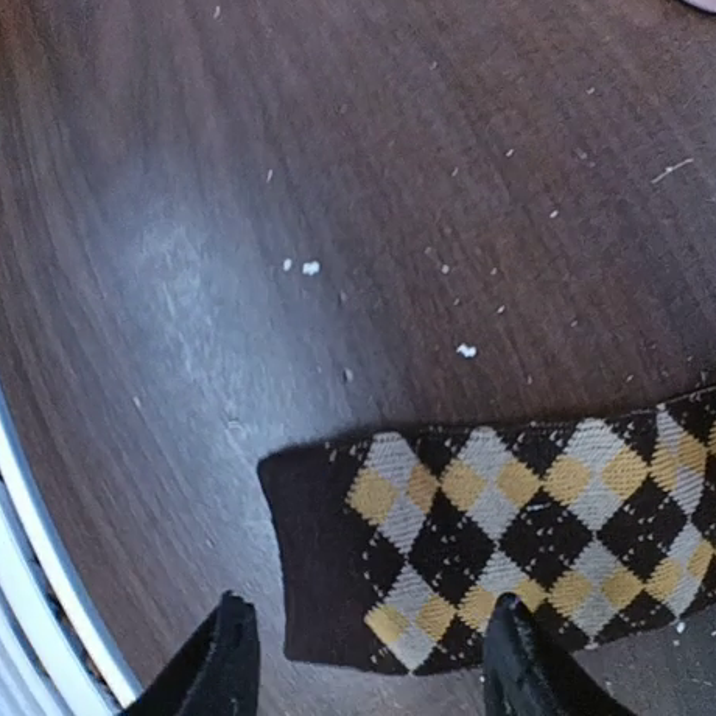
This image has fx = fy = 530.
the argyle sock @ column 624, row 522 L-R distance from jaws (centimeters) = 7.3 right
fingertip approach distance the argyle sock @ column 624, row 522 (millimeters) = 37
